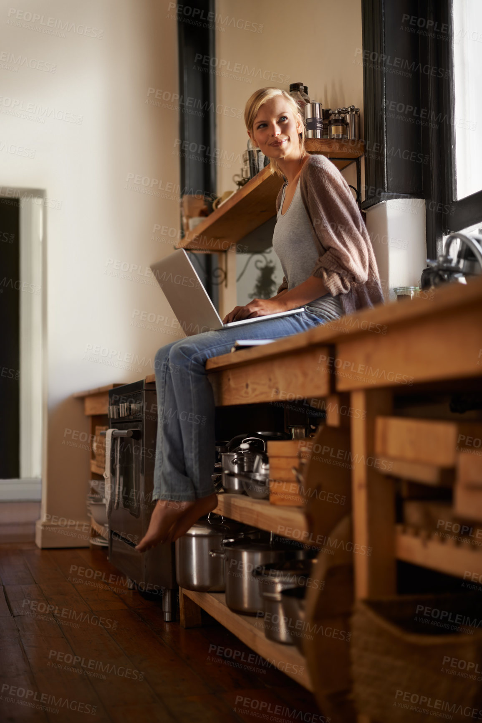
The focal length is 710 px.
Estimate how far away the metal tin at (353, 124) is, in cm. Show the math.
Opposite edges: (352, 105), (352, 139)
True size ≈ 11.2 cm
Size in the image = 139 - 105 = 34 px
Distance = focal length * true size / size in the image = 710 * 11.2 / 34 = 233.9 cm
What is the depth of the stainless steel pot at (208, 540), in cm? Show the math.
Opposite edges: (211, 513), (211, 592)
True size ≈ 22.1 cm
Size in the image = 592 - 513 = 79 px
Distance = focal length * true size / size in the image = 710 * 22.1 / 79 = 198.6 cm
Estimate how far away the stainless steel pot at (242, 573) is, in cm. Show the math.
Opposite edges: (249, 540), (249, 614)
True size ≈ 17.6 cm
Size in the image = 614 - 540 = 74 px
Distance = focal length * true size / size in the image = 710 * 17.6 / 74 = 168.9 cm
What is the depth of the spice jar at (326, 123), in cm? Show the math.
Opposite edges: (326, 108), (327, 137)
True size ≈ 9.6 cm
Size in the image = sqrt((327 - 326)^2 + (137 - 108)^2) = 29 px
Distance = focal length * true size / size in the image = 710 * 9.6 / 29 = 235.0 cm
